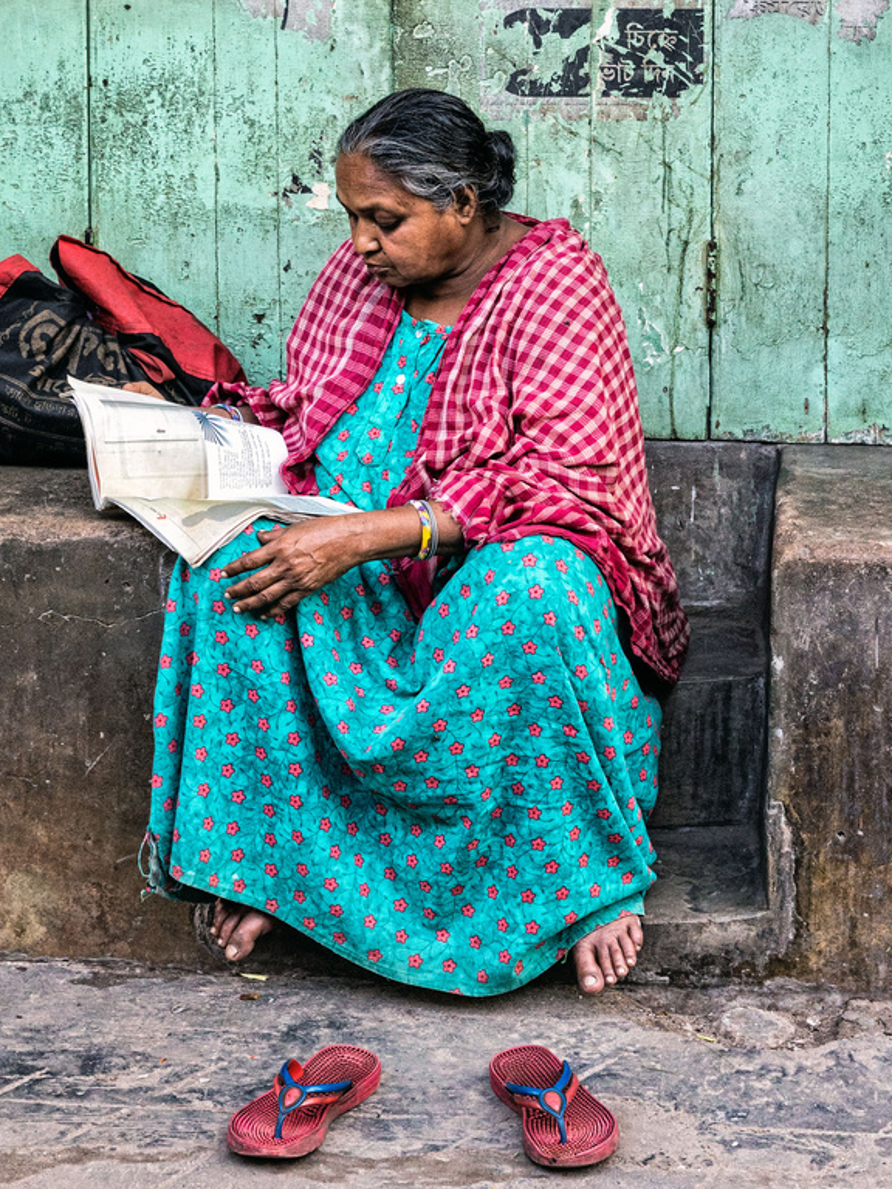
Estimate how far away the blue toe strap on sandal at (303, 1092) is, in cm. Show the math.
Edge pixels: (273, 1136), (352, 1081)
True size ≈ 11.8 cm
Size in pixels = √((352 − 273)² + (1136 − 1081)²) = 96 px
Focal length ≈ 1690 px
Depth = focal length × true size / size in pixels = 1690 × 11.8 / 96 = 207.7 cm
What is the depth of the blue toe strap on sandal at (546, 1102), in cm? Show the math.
Edge pixels: (561, 1061), (561, 1144)
True size ≈ 10.1 cm
Size in pixels = 1144 − 1061 = 83 px
Depth = focal length × true size / size in pixels = 1690 × 10.1 / 83 = 205.7 cm
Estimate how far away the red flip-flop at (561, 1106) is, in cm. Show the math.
Edge pixels: (524, 1044), (587, 1165)
True size ≈ 16.7 cm
Size in pixels = √((587 − 524)² + (1165 − 1044)²) = 136 px
Depth = focal length × true size / size in pixels = 1690 × 16.7 / 136 = 207.5 cm
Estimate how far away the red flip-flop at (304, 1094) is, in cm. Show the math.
Edge pixels: (358, 1046), (249, 1156)
True size ≈ 19.1 cm
Size in pixels = √((358 − 249)² + (1156 − 1046)²) = 155 px
Depth = focal length × true size / size in pixels = 1690 × 19.1 / 155 = 208.3 cm
